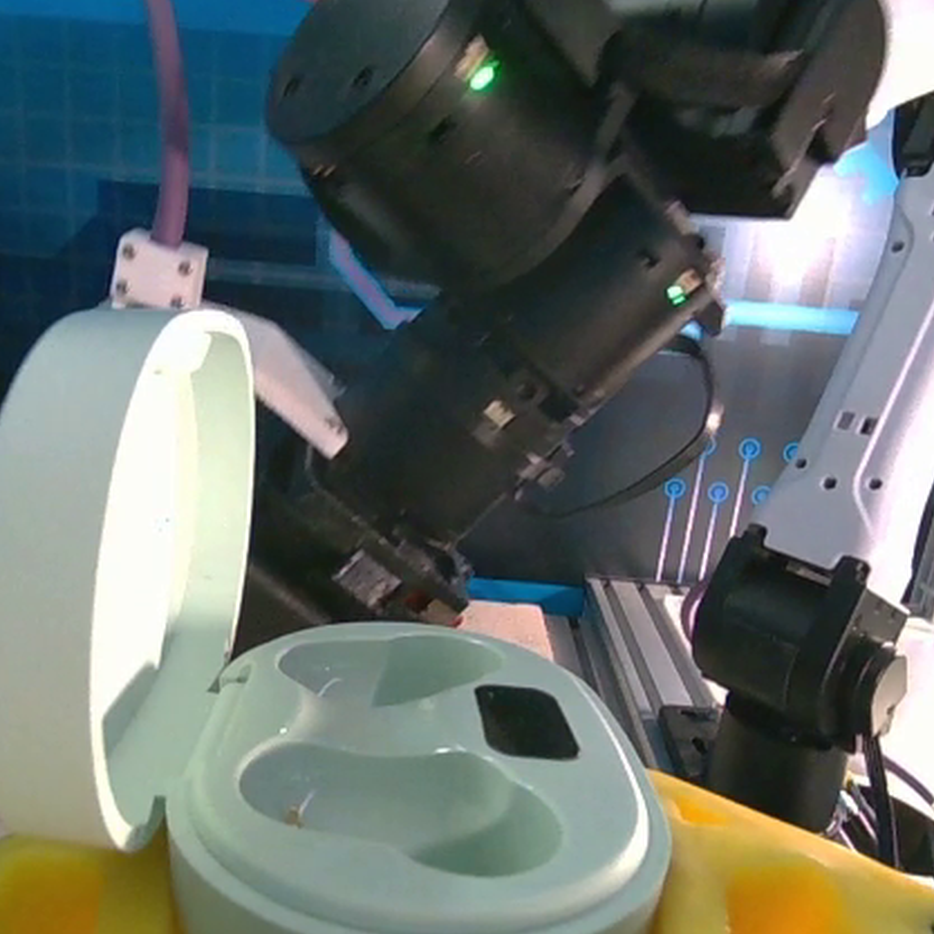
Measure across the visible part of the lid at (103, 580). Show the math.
True size ≈ 3.9 cm
Edges: (78, 841), (131, 309)
Size in pixels = √((131 − 78)² + (841 − 309)²) = 535 px
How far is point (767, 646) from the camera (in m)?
0.387
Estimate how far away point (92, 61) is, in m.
0.647
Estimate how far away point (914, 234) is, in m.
0.388
